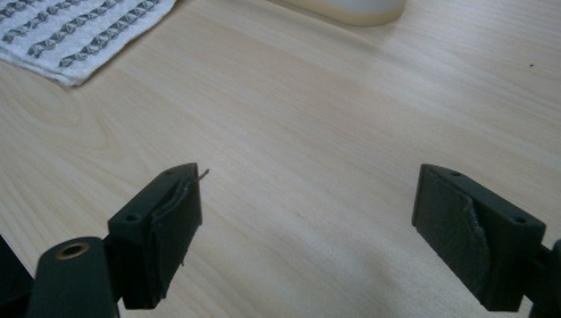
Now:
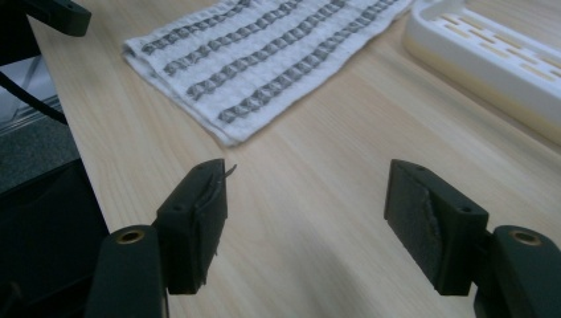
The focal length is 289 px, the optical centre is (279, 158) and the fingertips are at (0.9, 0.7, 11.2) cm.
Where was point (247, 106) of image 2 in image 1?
[87, 52]
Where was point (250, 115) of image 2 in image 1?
[89, 57]
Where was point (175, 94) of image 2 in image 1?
[17, 58]
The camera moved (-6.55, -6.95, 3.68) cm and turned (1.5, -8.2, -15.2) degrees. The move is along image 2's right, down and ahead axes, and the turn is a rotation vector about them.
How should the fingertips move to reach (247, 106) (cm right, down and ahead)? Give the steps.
In image 1: (87, 52)
Lens distortion: small
With the camera's turn undone = (87, 52) rotated by (-1.5, 8.2, 15.2) degrees = (173, 30)
Parallax in y = 30 - 106 = -76 px
Pixels from centre = 30 - 158 = -128 px
Depth = (focal length * move down - pixels from centre * move ahead) / parallax = (289 * (-6.95) - (-128) * 3.68) / (-76) = (-2008.55 - (-471.04)) / (-76) = -1537.51 / (-76) = 20.2 cm
Right of the camera = (x - centre x) * depth / focal length = (247 - 279) * 20.2 / 289 = -2.2 cm
Down from the camera = (y - centre y) * depth / focal length = (106 - 158) * 20.2 / 289 = -3.6 cm
Offset = (right, down, depth) - fingertips = (-2.2, -3.6, 20.2) - (0.9, 0.7, 11.2) = (-3.1, -4.3, 9.0) cm
Is that point where the fingertips would close? no
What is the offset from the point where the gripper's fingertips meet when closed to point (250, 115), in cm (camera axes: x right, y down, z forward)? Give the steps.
In image 1: (89, 57)
Lens distortion: small
With the camera's turn undone = (89, 57) rotated by (-1.5, 8.2, 15.2) degrees = (173, 35)
Parallax in y = 35 - 115 = -80 px
Pixels from centre = 35 - 158 = -123 px
Depth = (focal length * move down - pixels from centre * move ahead) / parallax = (289 * (-6.95) - (-123) * 3.68) / (-80) = (-2008.55 - (-452.64)) / (-80) = -1555.91 / (-80) = 19.4 cm
Right of the camera = (x - centre x) * depth / focal length = (250 - 279) * 19.4 / 289 = -1.9 cm
Down from the camera = (y - centre y) * depth / focal length = (115 - 158) * 19.4 / 289 = -2.9 cm
Offset = (right, down, depth) - fingertips = (-1.9, -2.9, 19.4) - (0.9, 0.7, 11.2) = (-2.8, -3.6, 8.2) cm
Is that point where the fingertips would close? no
